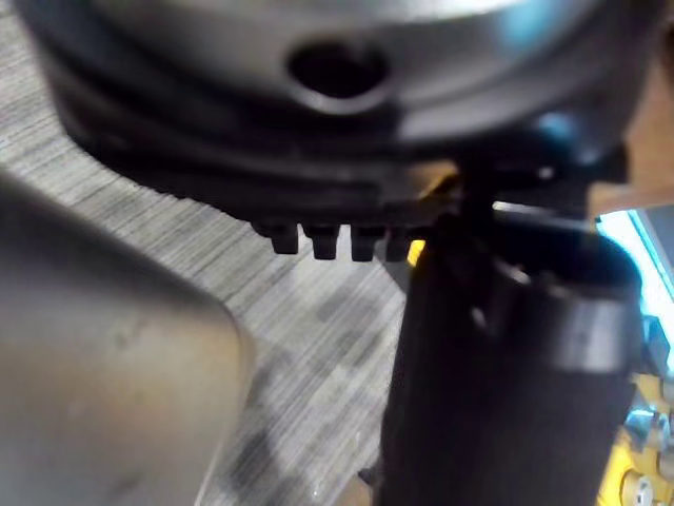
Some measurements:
Is pixel (26, 414) or is pixel (119, 202) the farther one from the camera? Tell me briefly.
Answer: Between pixel (26, 414) and pixel (119, 202), the one lying at greater depth is pixel (119, 202).
what depth is pixel (92, 308) at
Tell me briefly.
Answer: Seen from the camera, pixel (92, 308) lies at a depth of 93 mm.
Pixel (91, 322) is how far from the camera? Tell me briefly.
Answer: The camera sees pixel (91, 322) at a depth of 92 mm.
Need depth of pixel (74, 339) from the camera. Tell me briefly.
Answer: Pixel (74, 339) sits 88 mm from the camera.
So how far away from us is pixel (57, 447) in this picture? Tell me briefly.
Answer: The range from the camera to pixel (57, 447) is 82 mm.
Given 200 mm, is pixel (80, 405) nearer the camera than that?
Answer: Yes.
What's the straight distance from pixel (119, 202) over to pixel (91, 322)? Tell me briefly.
Answer: The real-world distance between pixel (119, 202) and pixel (91, 322) is approximately 582 mm.
